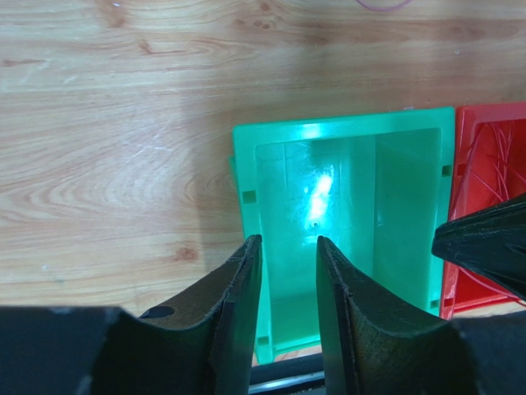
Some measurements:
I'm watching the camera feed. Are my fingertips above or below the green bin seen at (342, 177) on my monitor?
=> In the photo, the fingertips are below the green bin seen at (342, 177).
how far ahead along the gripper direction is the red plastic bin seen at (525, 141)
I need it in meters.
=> Roughly 0.136m ahead of the tips.
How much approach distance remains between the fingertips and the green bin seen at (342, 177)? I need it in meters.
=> Around 0.107m forward.
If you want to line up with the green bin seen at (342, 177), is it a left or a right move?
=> Should be right.
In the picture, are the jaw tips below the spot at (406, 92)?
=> Yes.
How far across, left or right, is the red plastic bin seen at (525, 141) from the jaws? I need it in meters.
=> It's 0.185m right.
